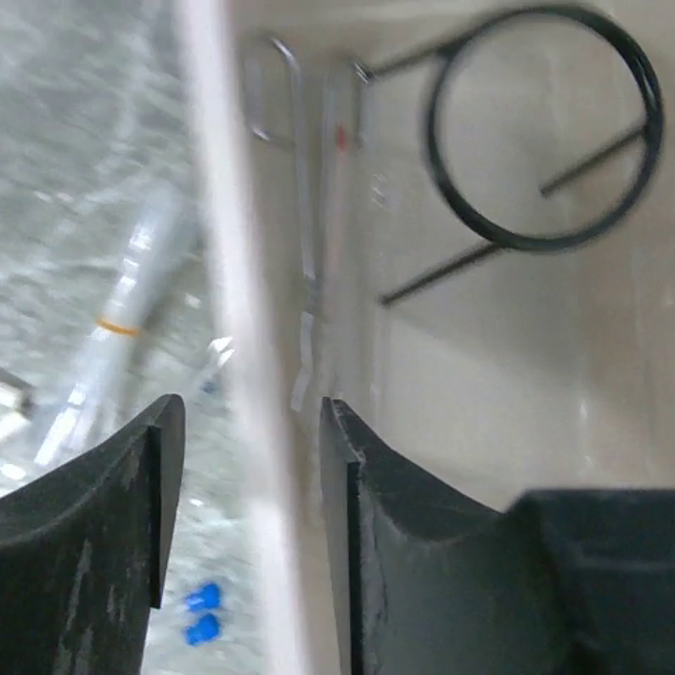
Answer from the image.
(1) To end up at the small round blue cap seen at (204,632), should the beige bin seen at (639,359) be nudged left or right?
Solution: left
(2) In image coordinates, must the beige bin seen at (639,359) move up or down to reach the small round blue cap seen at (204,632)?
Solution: down
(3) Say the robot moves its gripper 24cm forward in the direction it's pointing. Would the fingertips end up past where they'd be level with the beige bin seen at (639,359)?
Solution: yes
